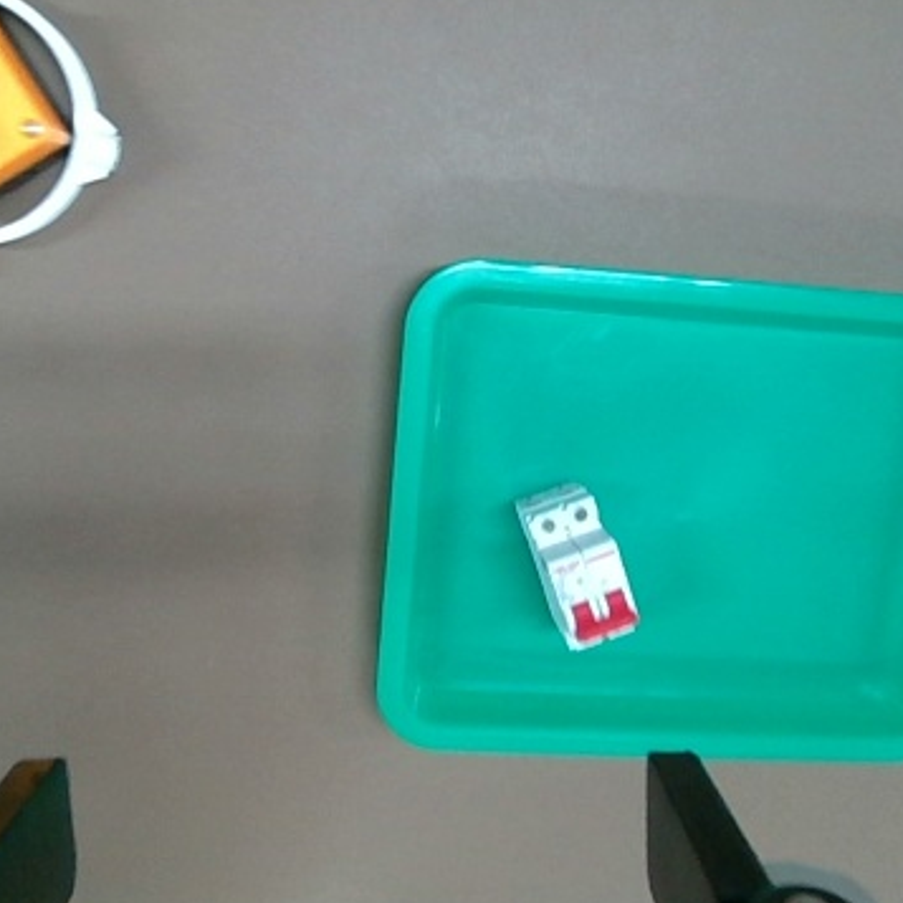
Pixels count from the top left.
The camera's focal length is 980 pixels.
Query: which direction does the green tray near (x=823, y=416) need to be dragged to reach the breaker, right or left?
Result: left
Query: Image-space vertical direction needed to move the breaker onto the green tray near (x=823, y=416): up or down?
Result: up
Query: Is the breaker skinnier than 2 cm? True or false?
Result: False
